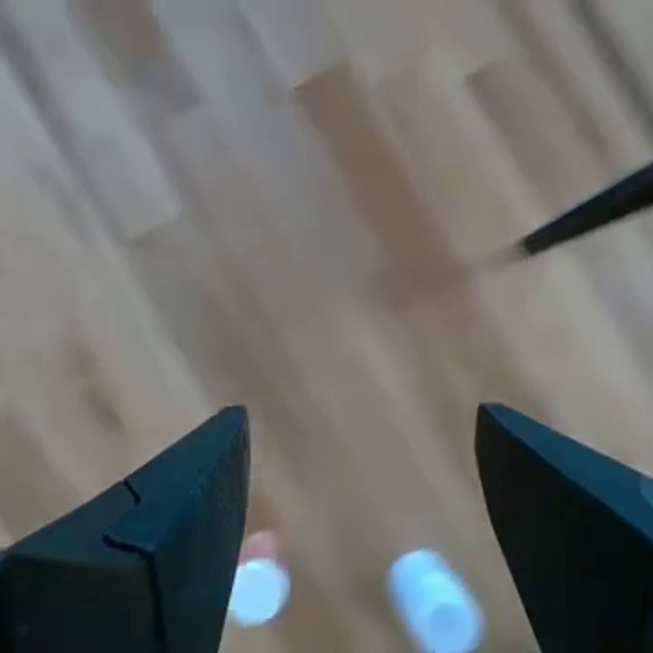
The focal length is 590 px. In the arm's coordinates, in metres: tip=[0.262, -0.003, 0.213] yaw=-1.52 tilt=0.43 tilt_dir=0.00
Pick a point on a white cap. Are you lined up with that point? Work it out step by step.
White cap: at (439, 610)
Where the gripper would land: (323, 388)
Gap right in the picture: about 0.051 m
Gap up in the picture: about -0.100 m
Picture right, in the arm's axes = (cos(yaw), sin(yaw)) = (cos(-1.52), sin(-1.52)) = (0.051, -0.999)
Picture up, in the arm's axes = (-sin(yaw), cos(yaw)) = (0.999, 0.051)
Move = gap right * picture right + gap up * picture up = 0.051 * (0.051, -0.999) + (-0.100) * (0.999, 0.051) = (-0.097, -0.056) m
New position = tip + move = (0.262, -0.003) + (-0.097, -0.056) = (0.165, -0.059) m
Length of the move = sqrt((-0.097)^2 + (-0.056)^2) = 0.112 m
Lined up (within 0.02 m)? 0.112 >= 0.02, so no
